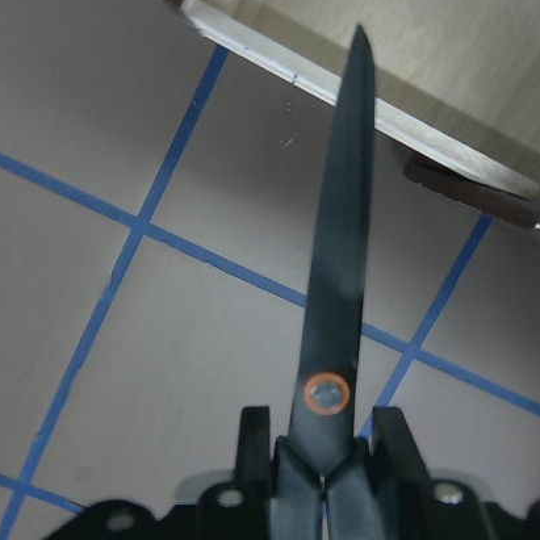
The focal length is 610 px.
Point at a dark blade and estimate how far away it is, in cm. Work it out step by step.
Pixel: (319, 438)
Edge pixels: (318, 470), (349, 50)
Size in the image = √((349 − 318)² + (470 − 50)²) = 421 px
Physical size ≈ 10.1 cm
Depth = focal length × physical size / size in the image = 610 × 10.1 / 421 = 14.6 cm
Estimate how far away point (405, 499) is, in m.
0.120
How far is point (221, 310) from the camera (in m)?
0.479
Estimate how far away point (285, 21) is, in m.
0.327
